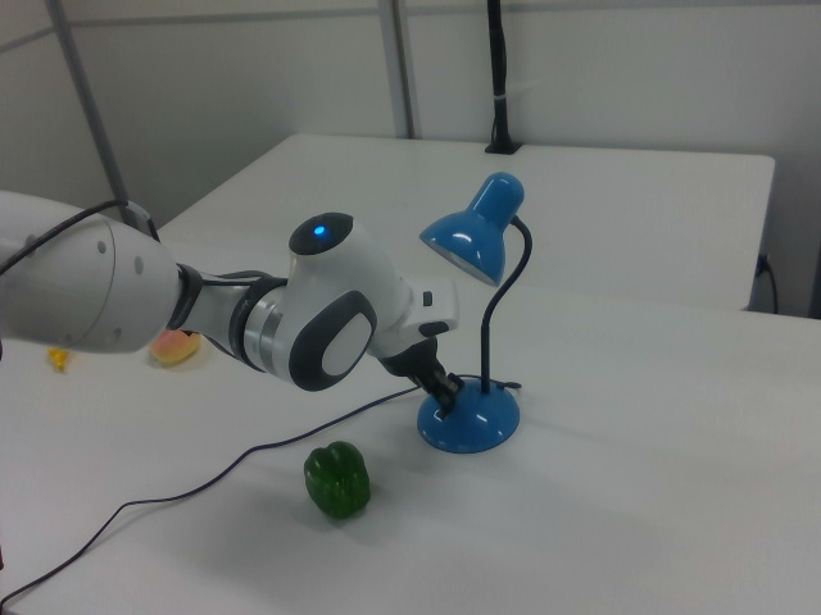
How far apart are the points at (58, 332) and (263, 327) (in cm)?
24.1
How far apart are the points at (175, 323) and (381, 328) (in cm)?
21.5
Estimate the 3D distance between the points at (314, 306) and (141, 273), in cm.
20.7
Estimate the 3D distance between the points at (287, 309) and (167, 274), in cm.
17.5
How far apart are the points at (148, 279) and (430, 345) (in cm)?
39.5
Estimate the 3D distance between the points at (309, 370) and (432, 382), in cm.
22.3
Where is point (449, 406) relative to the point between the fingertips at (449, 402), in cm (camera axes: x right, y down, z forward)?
-0.1, 0.3, -2.0
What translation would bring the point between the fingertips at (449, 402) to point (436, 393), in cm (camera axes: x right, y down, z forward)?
-1.9, -1.8, -5.2
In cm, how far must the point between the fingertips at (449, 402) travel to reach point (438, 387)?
6.4
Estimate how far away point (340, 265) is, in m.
0.769
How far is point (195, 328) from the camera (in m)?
0.796
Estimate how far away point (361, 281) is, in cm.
79.0
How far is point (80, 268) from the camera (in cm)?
55.6
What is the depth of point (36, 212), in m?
0.547
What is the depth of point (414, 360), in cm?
90.5
